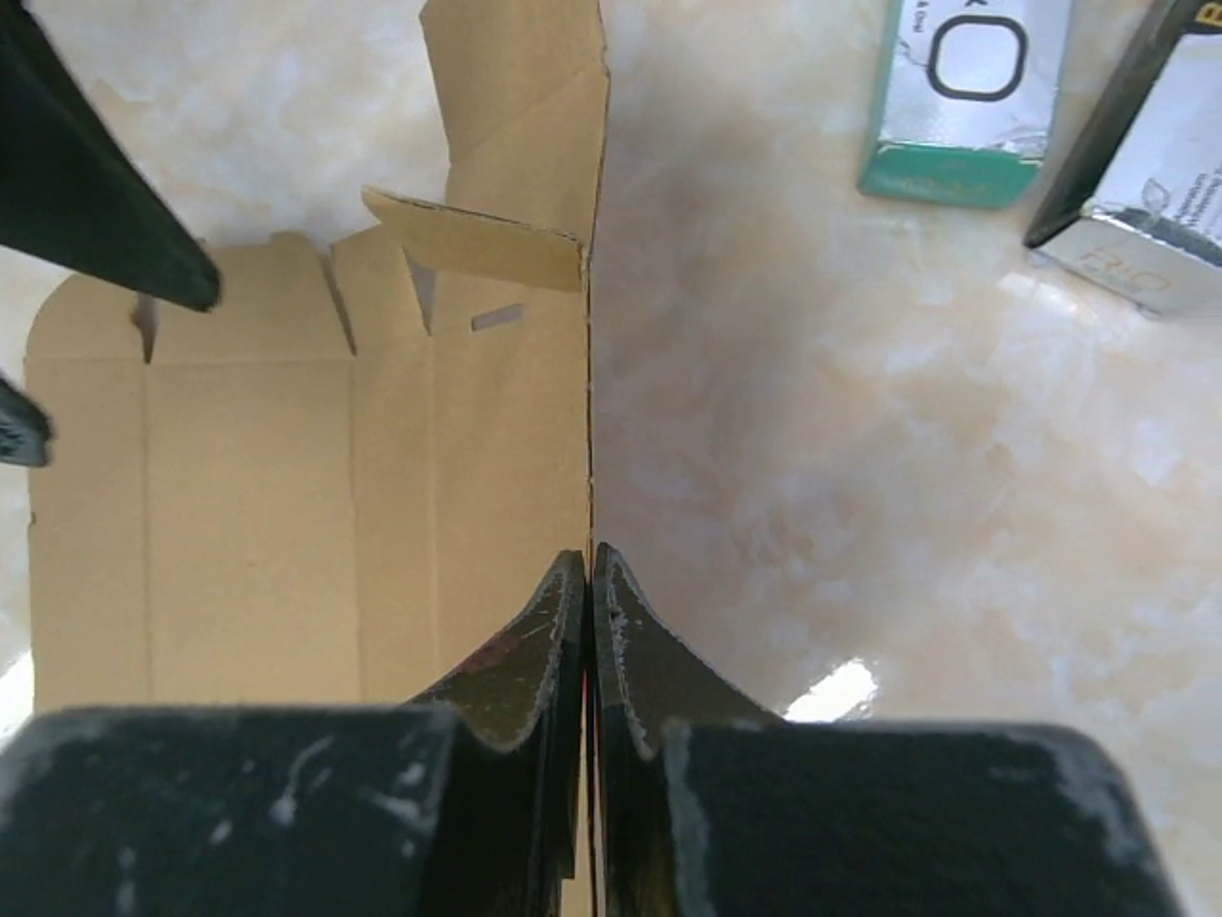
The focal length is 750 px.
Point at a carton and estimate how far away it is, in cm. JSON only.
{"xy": [316, 486], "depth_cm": 27.6}
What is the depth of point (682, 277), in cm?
26.4
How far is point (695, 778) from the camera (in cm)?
3.3
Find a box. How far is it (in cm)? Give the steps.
Pixel: (965, 104)
Endpoints: (879, 82), (1055, 112)
Apparent span = sqrt((1055 - 879)^2 + (112 - 82)^2) = 179 px
True span: about 4.8 cm
Distance = focal length * true span / apparent span = 750 * 4.8 / 179 = 20.1 cm
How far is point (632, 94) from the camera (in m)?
0.268
